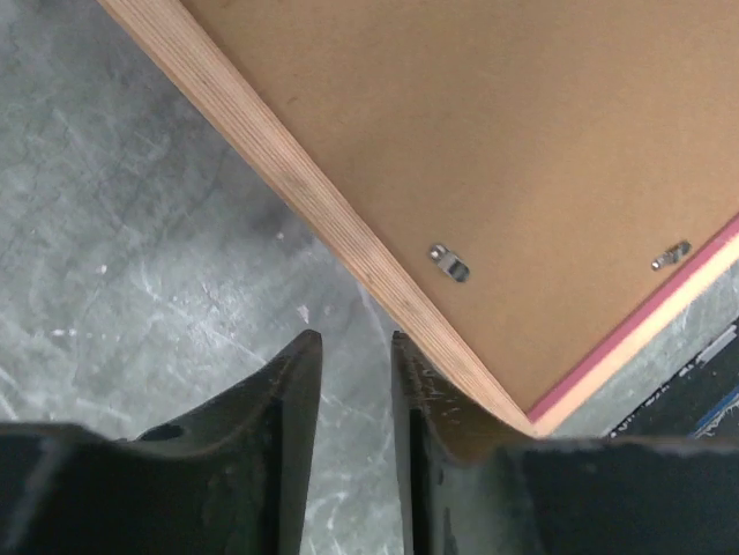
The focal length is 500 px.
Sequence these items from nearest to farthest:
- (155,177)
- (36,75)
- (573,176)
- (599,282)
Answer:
(36,75) < (155,177) < (573,176) < (599,282)

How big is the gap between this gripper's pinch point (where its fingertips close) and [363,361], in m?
0.070

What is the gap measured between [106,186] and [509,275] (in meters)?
0.156

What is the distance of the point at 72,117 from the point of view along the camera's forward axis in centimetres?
14.4

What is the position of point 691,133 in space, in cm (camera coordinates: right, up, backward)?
(14.5, 6.5, -22.1)

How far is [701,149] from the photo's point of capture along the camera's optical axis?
0.227 meters

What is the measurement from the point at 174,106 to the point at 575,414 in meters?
0.262

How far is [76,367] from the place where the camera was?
0.173 meters

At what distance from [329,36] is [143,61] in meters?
0.055

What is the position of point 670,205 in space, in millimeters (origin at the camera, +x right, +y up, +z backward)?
(143, 34, -233)

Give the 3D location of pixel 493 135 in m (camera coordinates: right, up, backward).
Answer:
(0.046, 0.052, -0.184)

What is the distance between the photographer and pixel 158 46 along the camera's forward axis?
12.8 centimetres

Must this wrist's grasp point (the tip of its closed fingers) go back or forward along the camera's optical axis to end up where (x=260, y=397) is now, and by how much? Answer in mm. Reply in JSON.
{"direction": "back", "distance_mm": 57}

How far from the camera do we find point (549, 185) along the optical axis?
0.202 m

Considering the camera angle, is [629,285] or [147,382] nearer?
[147,382]

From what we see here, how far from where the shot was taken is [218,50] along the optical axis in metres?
0.135

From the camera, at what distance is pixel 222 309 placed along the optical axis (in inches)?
7.23

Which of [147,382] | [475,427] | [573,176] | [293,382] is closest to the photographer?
[475,427]

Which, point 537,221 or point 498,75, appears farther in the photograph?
point 537,221

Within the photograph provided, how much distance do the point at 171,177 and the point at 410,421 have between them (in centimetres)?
11.7

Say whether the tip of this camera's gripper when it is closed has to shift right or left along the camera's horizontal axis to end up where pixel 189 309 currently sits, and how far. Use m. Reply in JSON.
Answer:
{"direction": "left", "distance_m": 0.060}

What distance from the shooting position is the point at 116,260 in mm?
163

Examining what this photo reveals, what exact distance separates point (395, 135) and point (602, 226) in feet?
0.368

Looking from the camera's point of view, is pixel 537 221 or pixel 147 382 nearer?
pixel 147 382

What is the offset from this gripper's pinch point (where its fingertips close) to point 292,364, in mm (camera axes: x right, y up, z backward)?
(-13, -1, 39)

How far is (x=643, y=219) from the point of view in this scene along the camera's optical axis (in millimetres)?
231

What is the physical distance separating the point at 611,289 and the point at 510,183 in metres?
0.088
